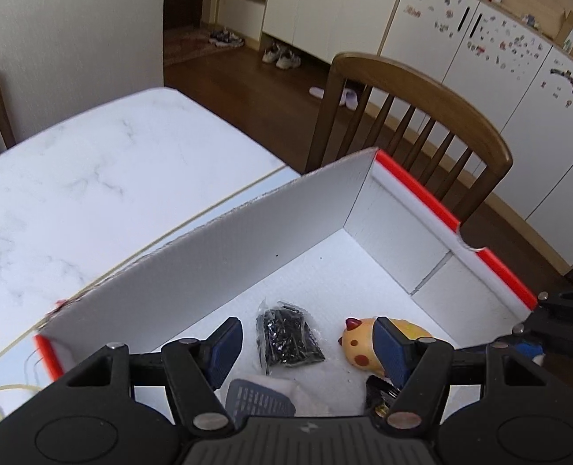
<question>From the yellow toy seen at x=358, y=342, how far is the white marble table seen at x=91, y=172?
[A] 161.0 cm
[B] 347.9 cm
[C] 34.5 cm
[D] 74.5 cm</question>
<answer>[C]</answer>
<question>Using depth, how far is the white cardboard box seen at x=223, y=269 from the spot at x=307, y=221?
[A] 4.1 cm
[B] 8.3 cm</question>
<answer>[B]</answer>
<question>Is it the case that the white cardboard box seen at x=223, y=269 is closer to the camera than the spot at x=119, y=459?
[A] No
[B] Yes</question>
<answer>[A]</answer>
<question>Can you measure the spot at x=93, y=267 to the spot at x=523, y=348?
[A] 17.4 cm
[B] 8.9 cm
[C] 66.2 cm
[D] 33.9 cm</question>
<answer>[D]</answer>
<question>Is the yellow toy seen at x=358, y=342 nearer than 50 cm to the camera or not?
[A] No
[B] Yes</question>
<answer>[B]</answer>
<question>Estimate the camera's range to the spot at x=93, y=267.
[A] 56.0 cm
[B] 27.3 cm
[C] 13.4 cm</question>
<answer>[B]</answer>
